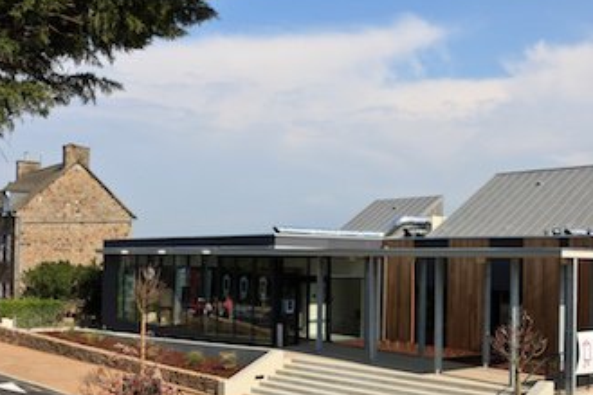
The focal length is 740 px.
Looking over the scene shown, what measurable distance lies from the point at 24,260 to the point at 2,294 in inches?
106

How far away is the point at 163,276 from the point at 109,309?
3978 mm

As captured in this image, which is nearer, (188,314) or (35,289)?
(188,314)

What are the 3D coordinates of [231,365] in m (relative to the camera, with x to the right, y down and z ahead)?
(-1.97, 5.10, 22.15)

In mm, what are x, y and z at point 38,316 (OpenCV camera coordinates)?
(-11828, 5503, 34044)

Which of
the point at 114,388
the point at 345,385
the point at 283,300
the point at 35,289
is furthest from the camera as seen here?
the point at 35,289

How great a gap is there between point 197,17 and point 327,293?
17363 millimetres

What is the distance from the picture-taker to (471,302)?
21.5 metres

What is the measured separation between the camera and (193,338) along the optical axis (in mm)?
26695

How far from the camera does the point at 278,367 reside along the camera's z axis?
2131 cm

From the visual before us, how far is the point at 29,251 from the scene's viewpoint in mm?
43182

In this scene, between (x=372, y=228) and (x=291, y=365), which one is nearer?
(x=291, y=365)

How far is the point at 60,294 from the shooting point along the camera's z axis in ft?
121

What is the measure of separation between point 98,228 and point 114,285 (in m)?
16.8

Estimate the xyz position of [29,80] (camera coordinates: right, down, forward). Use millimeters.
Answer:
(-2569, -1118, 7324)

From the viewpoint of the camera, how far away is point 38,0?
616 cm

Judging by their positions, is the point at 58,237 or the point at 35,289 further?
the point at 58,237

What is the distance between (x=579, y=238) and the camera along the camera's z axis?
733 inches

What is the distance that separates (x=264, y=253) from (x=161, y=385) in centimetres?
1608

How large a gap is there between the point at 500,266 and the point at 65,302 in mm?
22045

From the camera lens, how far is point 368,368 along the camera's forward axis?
19.6 meters

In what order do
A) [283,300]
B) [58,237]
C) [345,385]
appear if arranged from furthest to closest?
[58,237] > [283,300] > [345,385]

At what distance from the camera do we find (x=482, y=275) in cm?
2122
